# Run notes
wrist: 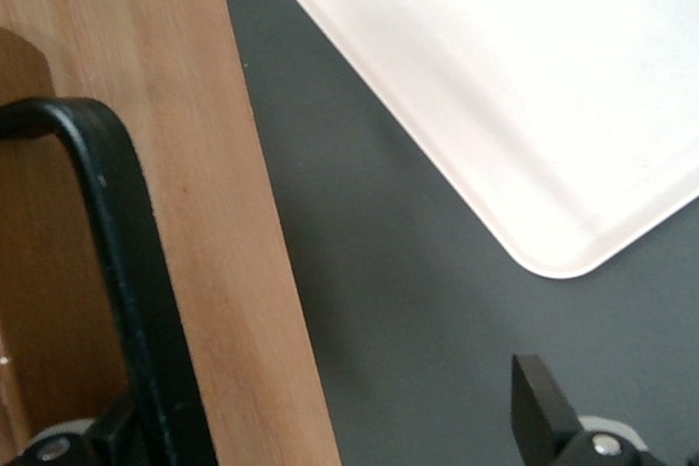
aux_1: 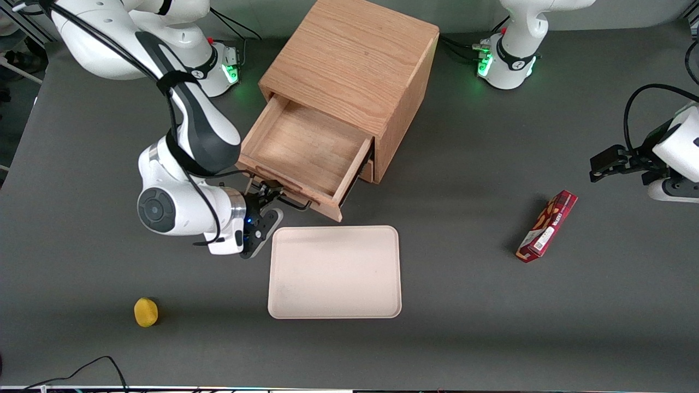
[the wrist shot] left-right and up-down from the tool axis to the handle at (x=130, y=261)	3.9 cm left; 4.2 cm up
